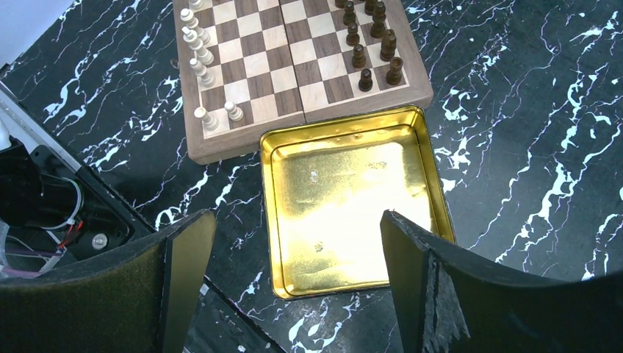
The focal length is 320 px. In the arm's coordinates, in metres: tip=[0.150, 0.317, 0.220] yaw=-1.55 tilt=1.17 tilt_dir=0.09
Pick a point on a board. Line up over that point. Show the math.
Board: at (286, 75)
Spot straight below the gripper: (337, 250)
Error right in the image ≈ -0.049 m
Error up in the image ≈ 0.202 m
Image right, in the arm's axes = (cos(yaw), sin(yaw)) = (cos(-1.55), sin(-1.55)) = (0.021, -1.000)
Image up, in the arm's axes = (-sin(yaw), cos(yaw)) = (1.000, 0.021)
Move = error right × image right + error up × image up = -0.049 × (0.021, -1.000) + 0.202 × (1.000, 0.021) = (0.201, 0.053) m
New position = tip + move = (0.150, 0.317) + (0.201, 0.053) = (0.351, 0.370) m
Distance to move = √(0.201² + 0.053²) = 0.208 m
Lined up before the move (within 0.02 m)? 0.208 ≥ 0.02, so no
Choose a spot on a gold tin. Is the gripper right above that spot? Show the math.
Gold tin: at (349, 167)
Spot straight below the gripper: (337, 250)
Error right in the image ≈ 0.018 m
Error up in the image ≈ 0.091 m
Image right, in the arm's axes = (cos(yaw), sin(yaw)) = (cos(-1.55), sin(-1.55)) = (0.021, -1.000)
Image up, in the arm's axes = (-sin(yaw), cos(yaw)) = (1.000, 0.021)
Move = error right × image right + error up × image up = 0.018 × (0.021, -1.000) + 0.091 × (1.000, 0.021) = (0.091, -0.016) m
New position = tip + move = (0.150, 0.317) + (0.091, -0.016) = (0.241, 0.301) m
Distance to move = √(0.091² + (-0.016)²) = 0.092 m
Lined up (within 0.02 m)? 0.092 ≥ 0.02, so no
